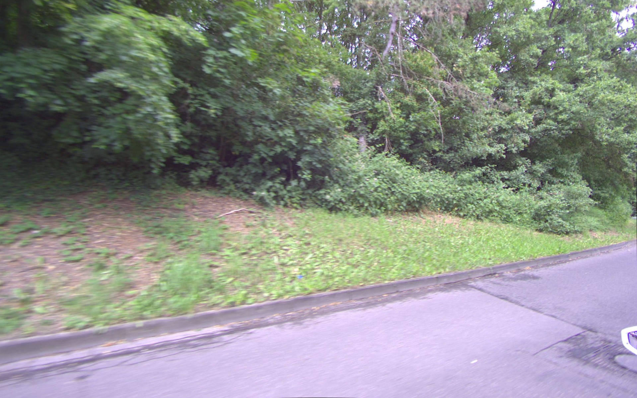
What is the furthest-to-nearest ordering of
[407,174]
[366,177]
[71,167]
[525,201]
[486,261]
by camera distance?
[525,201], [407,174], [366,177], [486,261], [71,167]

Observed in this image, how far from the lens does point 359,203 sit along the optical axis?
365 inches

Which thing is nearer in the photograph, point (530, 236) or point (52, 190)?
point (52, 190)

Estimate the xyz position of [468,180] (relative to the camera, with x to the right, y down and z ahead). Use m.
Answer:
(5.55, -0.75, 12.32)

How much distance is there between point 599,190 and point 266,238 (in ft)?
81.4

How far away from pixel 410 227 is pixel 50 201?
7.52 meters

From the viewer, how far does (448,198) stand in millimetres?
11171

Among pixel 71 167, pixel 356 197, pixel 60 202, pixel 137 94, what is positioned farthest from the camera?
pixel 356 197

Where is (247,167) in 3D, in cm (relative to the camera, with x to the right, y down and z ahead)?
(-186, -82, 822)

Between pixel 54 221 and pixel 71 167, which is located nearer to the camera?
pixel 54 221

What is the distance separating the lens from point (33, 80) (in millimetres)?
4448

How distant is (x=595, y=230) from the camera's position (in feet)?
49.8

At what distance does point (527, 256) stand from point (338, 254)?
17.2 ft

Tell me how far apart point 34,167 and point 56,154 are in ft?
1.73

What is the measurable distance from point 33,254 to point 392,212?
7.83 metres

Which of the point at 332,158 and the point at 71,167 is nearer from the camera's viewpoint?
the point at 71,167

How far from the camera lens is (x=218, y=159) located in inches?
334

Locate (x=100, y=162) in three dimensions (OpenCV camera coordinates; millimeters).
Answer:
(-4688, -789, 6951)

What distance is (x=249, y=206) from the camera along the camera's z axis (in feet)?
23.8

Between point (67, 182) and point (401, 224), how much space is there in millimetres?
7502

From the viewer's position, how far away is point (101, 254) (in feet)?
15.5

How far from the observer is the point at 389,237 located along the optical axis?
7.46 metres

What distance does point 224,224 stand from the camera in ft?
20.7
